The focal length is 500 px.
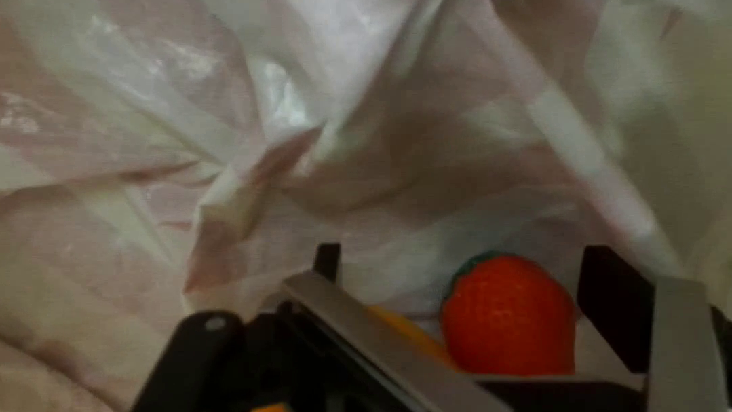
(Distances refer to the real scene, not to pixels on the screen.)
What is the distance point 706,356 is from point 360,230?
0.361 ft

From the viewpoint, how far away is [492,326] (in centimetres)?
15.2

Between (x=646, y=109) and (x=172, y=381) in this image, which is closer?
(x=172, y=381)

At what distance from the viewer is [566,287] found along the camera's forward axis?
0.626 ft

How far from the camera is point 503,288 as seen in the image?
155 mm

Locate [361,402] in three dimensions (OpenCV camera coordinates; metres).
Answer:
(-0.001, 0.038, 0.097)

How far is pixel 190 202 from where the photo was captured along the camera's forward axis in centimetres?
16.8

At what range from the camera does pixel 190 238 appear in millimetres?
171

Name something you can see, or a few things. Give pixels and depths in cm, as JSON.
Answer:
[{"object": "red strawberry", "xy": [511, 316], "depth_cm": 15.1}]

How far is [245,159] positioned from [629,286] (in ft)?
0.387

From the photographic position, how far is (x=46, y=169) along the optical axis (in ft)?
0.517

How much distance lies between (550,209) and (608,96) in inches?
1.75

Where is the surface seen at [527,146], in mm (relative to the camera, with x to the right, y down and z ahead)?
(56, -21, 173)

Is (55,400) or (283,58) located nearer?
(283,58)

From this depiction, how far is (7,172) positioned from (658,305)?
0.188m

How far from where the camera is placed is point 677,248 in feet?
0.651

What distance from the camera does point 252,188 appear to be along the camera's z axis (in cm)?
16.6

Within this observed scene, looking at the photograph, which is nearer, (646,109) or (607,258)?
(607,258)
